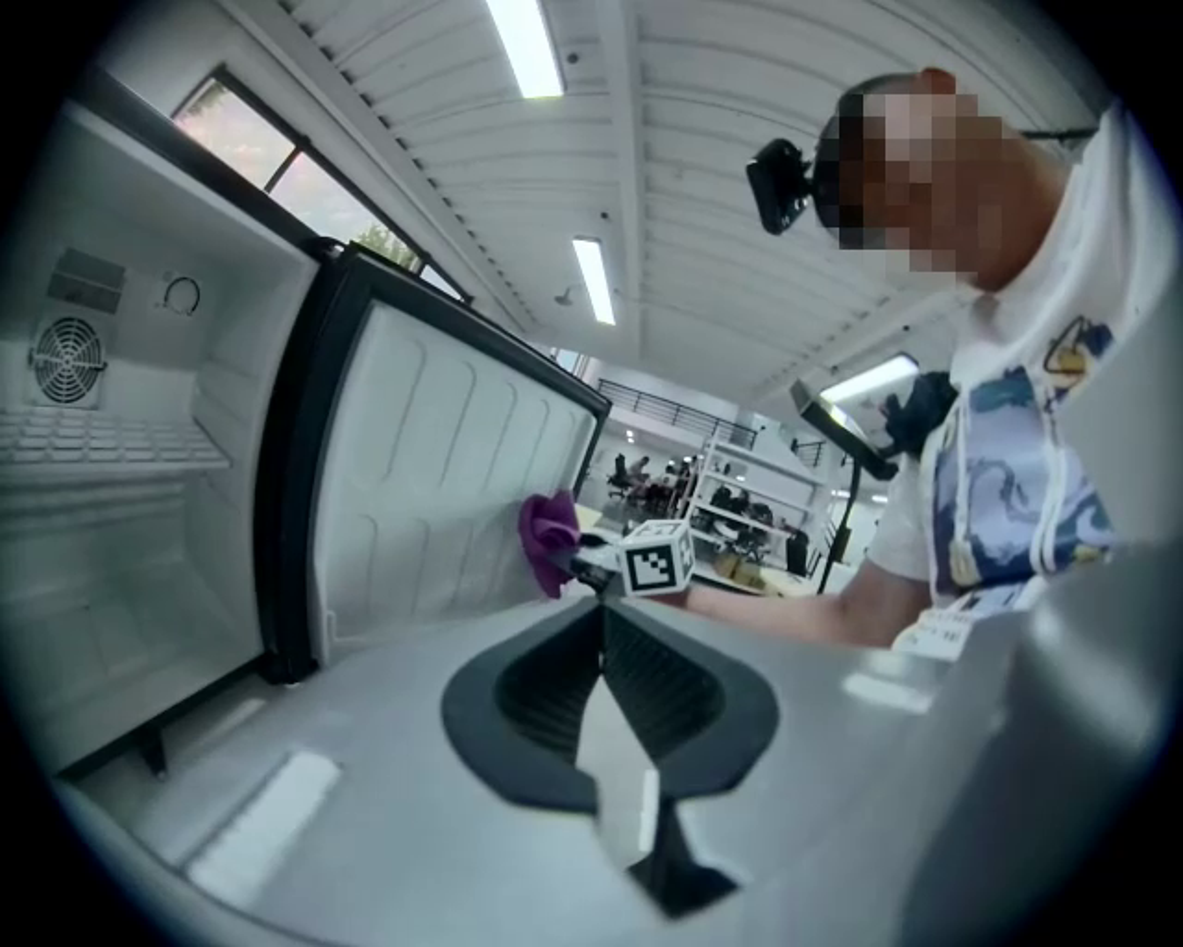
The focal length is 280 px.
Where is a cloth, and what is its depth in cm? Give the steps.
Location: (546, 542)
Endpoints: (524, 551), (582, 537)
Size in the image = √((582 - 524)² + (551 - 537)²) = 60 px
Actual size ≈ 7.7 cm
Distance = focal length · actual size / size in the image = 280 · 7.7 / 60 = 35.9 cm
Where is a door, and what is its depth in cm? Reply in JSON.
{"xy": [444, 483], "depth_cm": 27.1}
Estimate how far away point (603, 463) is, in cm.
442.0
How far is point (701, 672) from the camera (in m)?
0.060
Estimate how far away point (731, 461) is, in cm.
346.1
